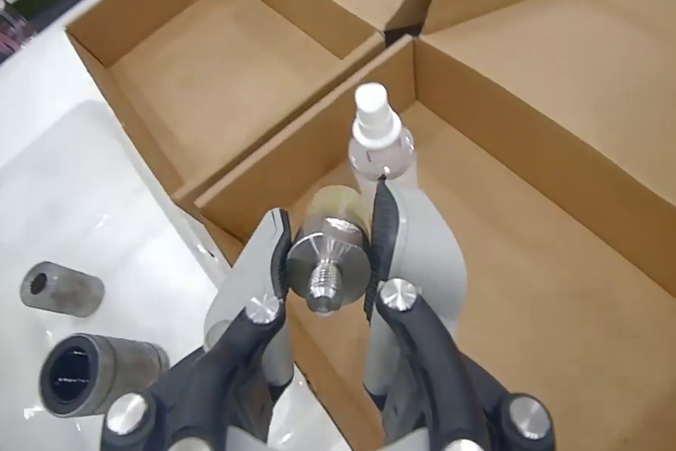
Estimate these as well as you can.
Q: What's the camera depth reading for the small grey sleeve? Round it.
A: 29 cm
Q: Estimate the small grey sleeve's real width, not how big it looks in the image. Round it.
A: 4 cm
Q: Between the larger dark-bored cylinder at pixel (94, 371) and the small grey sleeve at pixel (63, 286), how far is it? Round it.
A: 10 cm
Q: Estimate the distance from the camera to the larger dark-bored cylinder. Round it.
A: 23 cm
